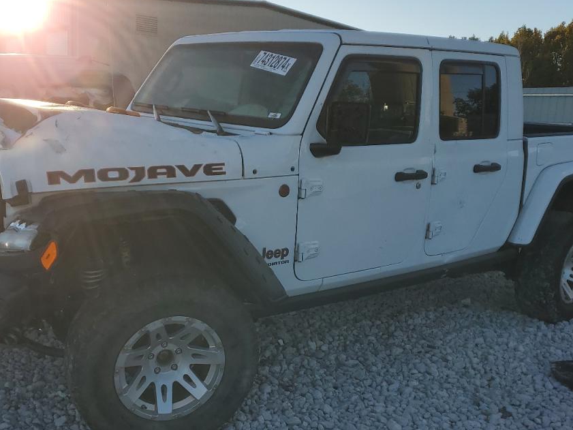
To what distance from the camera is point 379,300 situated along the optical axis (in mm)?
5200

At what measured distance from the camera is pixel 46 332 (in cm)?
370

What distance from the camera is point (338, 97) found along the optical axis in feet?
11.3

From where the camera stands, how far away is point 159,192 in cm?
274

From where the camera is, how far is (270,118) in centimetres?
331

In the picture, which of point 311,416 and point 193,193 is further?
point 311,416

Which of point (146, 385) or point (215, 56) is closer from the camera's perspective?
point (146, 385)

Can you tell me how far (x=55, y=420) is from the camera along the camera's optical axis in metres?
3.11

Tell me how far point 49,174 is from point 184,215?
2.02 ft

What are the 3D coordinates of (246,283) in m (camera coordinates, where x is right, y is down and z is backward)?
(-0.20, 0.34, -3.01)

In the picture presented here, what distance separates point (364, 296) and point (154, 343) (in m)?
1.43

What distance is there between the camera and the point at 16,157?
2534 millimetres

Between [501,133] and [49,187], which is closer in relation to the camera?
[49,187]

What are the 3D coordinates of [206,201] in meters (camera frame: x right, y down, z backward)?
(-0.38, -0.06, -2.82)

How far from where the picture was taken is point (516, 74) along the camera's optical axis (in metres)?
4.55

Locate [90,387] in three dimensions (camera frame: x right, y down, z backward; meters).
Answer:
(-0.89, 0.78, -2.66)

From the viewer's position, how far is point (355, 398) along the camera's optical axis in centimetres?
358

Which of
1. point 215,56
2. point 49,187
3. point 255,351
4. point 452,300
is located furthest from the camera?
point 452,300

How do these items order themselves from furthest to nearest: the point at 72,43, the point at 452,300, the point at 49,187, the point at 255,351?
the point at 72,43, the point at 452,300, the point at 255,351, the point at 49,187

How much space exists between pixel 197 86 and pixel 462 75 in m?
1.75

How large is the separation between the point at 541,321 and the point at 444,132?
6.35 ft

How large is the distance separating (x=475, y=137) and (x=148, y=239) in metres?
2.36

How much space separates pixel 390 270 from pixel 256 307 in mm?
1016
